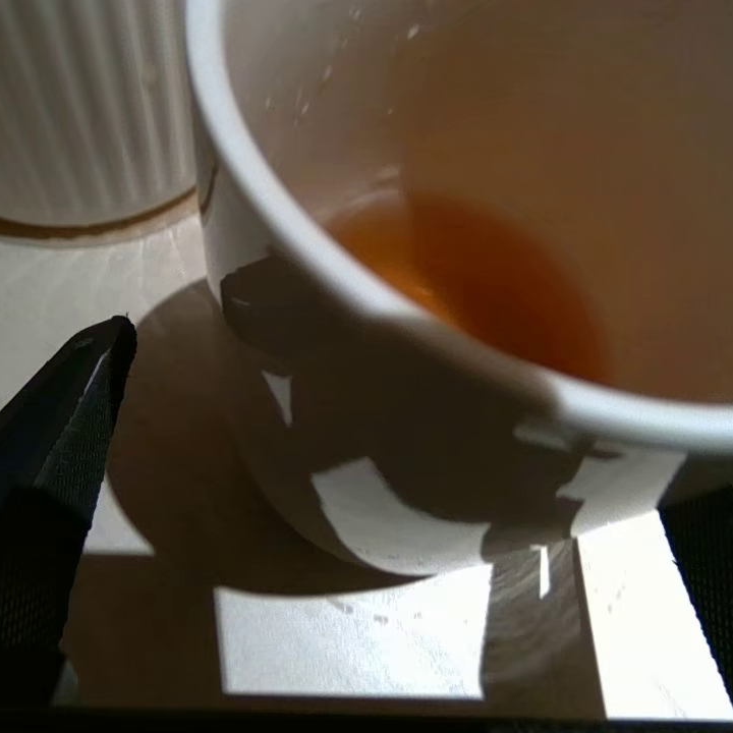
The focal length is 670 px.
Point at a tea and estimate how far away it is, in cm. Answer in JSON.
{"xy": [459, 261], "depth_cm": 13.7}
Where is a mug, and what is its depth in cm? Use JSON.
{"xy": [717, 144], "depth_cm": 9.5}
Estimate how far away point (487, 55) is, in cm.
10.8
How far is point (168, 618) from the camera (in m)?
0.132
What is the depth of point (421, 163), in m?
0.129
